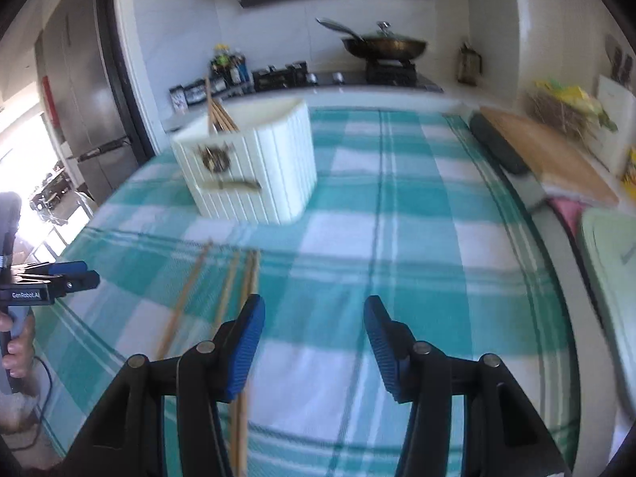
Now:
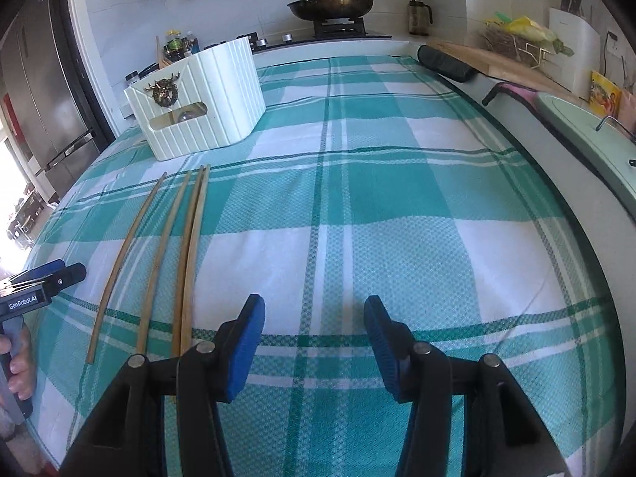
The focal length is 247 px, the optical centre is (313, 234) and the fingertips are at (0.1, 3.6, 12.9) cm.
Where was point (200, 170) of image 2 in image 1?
[250, 253]
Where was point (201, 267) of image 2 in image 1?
[256, 371]
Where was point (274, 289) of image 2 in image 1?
[320, 403]
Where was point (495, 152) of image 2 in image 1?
[528, 275]
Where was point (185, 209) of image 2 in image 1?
[236, 301]
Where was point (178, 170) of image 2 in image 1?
[225, 240]
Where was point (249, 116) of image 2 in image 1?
[301, 193]
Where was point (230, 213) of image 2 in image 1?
[283, 320]
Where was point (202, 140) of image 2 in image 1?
[251, 213]
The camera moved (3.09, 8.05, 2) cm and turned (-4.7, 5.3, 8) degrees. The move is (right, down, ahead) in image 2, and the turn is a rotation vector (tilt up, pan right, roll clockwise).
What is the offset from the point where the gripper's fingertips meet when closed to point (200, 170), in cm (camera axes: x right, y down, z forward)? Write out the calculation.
Same point in image 1: (250, 253)
Lens distortion: too large to triangulate
Depth ≈ 24.4 cm
Right of the camera ≈ -12.3 cm
Down from the camera ≈ -7.0 cm
From the fingertips = (right, down, depth) - fingertips = (-12.3, -7.0, 24.4) - (0.1, 3.6, 12.9) = (-12.4, -10.6, 11.5) cm
Is that point where the fingertips would close? no
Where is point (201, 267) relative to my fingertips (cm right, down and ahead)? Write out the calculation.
Same point in image 1: (256, 371)
Lens distortion: too large to triangulate
Depth ≈ 16.0 cm
Right of the camera ≈ -7.9 cm
Down from the camera ≈ 2.3 cm
From the fingertips = (right, down, depth) - fingertips = (-7.9, 2.3, 16.0) - (0.1, 3.6, 12.9) = (-8.0, -1.3, 3.1) cm
Is that point where the fingertips would close? no
